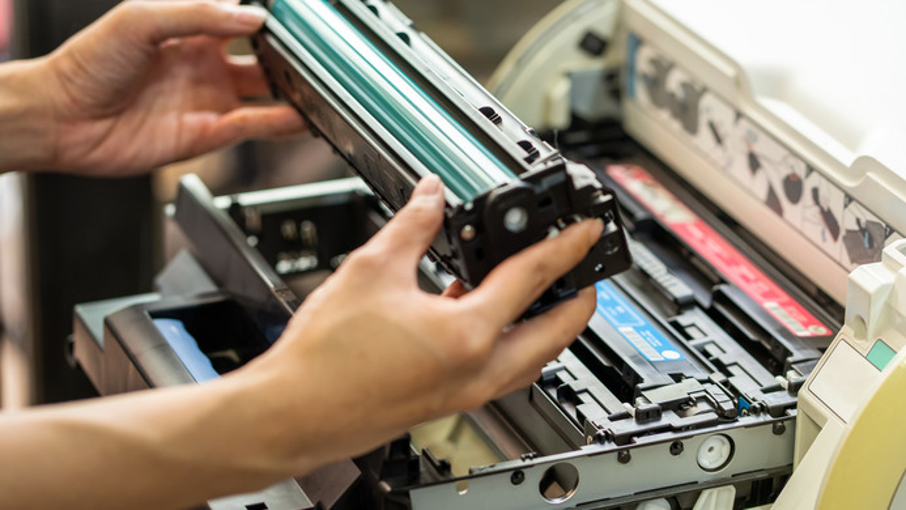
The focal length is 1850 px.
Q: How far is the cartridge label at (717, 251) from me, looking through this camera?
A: Somewhere near 51.3in.
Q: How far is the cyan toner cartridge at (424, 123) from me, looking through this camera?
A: Somewhere near 43.8in.
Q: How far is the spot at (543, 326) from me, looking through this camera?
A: Somewhere near 40.4in.
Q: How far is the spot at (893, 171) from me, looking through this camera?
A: Somewhere near 45.4in.
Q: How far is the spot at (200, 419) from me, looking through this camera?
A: Somewhere near 37.2in.
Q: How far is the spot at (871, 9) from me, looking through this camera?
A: Somewhere near 53.8in.
